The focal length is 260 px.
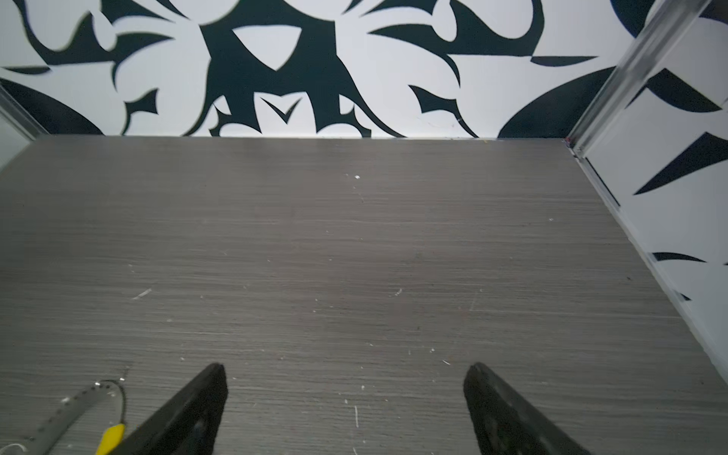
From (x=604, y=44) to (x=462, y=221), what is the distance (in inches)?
13.88

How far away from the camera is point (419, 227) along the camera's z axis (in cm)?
39.2

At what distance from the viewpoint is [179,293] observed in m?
0.343

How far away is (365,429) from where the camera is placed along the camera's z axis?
9.94 inches

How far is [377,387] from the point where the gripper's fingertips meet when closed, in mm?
210

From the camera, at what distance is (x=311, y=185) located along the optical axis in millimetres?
453

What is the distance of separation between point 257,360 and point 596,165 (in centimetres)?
67.1

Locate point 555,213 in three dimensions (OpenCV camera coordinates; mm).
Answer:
(327, -24, 398)

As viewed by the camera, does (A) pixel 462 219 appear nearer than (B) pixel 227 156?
Yes

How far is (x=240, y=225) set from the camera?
1.336 ft

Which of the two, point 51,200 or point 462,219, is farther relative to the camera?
point 51,200

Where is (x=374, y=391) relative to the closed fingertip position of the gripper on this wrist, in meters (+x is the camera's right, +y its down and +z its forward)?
(0.030, 0.109, 0.176)

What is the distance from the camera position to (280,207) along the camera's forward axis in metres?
0.425

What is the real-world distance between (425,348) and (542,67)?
48.1cm

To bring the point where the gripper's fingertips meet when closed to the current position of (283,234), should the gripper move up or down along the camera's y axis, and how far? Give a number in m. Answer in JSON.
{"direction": "up", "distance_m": 0.045}

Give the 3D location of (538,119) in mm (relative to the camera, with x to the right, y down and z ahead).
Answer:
(378, -205, 502)

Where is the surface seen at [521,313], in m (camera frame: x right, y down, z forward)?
(0.214, 0.095, 0.311)

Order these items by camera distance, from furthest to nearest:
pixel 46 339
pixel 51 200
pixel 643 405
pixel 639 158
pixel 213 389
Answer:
1. pixel 51 200
2. pixel 639 158
3. pixel 46 339
4. pixel 643 405
5. pixel 213 389

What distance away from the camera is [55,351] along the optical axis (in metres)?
0.307

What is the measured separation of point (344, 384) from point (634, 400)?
0.293 meters

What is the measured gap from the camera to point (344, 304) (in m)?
0.325

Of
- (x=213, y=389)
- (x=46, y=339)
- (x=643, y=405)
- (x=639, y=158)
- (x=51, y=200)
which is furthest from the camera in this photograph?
(x=51, y=200)

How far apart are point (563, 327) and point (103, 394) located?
0.526 meters

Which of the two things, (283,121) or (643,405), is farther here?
(283,121)

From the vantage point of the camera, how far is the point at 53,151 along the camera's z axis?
54.2 cm

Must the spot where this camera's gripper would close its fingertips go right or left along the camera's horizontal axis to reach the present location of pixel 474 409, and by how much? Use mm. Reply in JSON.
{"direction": "right", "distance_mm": 46}

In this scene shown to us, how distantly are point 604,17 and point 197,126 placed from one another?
2.458ft
